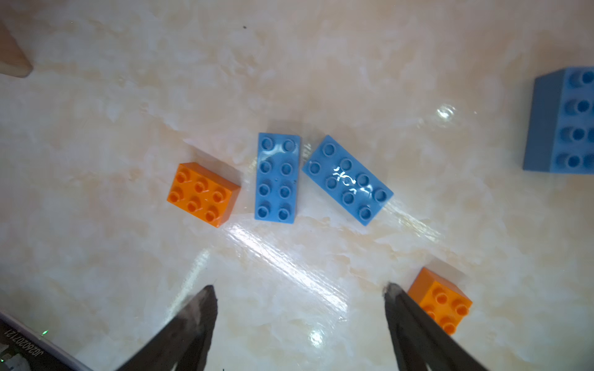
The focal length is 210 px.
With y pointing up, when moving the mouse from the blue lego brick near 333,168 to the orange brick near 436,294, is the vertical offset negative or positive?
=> Negative
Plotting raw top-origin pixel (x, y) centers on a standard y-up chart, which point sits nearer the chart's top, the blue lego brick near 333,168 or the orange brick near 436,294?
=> The orange brick
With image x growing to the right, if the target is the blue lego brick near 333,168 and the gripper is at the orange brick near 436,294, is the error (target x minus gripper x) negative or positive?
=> Negative
